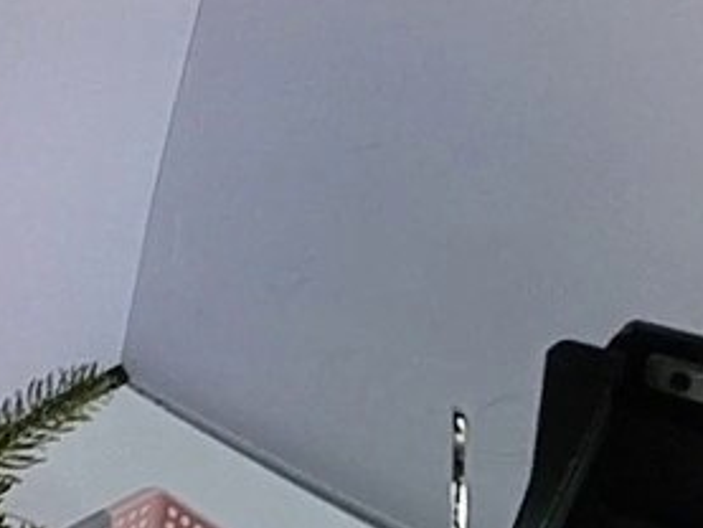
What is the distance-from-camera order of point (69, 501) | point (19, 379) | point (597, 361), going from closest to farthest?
point (597, 361) → point (69, 501) → point (19, 379)

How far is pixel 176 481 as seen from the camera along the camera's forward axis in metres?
0.896

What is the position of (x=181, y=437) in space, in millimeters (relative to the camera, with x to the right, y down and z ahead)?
(-197, 196, 967)

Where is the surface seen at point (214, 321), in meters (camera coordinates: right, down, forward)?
(-0.161, 0.065, 1.006)

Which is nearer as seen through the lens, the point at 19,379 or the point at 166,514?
the point at 166,514

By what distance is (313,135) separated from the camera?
90.1 cm

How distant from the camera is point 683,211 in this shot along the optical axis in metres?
0.753

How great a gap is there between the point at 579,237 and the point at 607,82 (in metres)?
0.150

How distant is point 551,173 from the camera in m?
0.801

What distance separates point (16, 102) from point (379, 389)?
0.479 meters

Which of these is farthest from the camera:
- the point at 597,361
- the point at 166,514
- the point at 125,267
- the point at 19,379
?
the point at 125,267

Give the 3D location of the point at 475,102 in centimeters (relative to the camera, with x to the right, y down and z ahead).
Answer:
(11.8, -15.6, 81.8)

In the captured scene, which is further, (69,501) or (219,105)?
(219,105)

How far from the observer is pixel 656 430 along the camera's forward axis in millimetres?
222

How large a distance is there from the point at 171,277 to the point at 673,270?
574 mm

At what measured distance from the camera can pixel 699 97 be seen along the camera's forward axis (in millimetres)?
726

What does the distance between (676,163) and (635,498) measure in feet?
1.929

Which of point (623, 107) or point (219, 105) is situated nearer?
point (623, 107)

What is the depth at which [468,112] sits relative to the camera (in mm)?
824

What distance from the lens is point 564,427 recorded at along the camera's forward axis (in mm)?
195

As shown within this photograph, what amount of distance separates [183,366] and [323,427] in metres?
0.196

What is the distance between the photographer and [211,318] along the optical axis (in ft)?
3.303

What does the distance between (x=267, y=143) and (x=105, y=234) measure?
21.3 cm
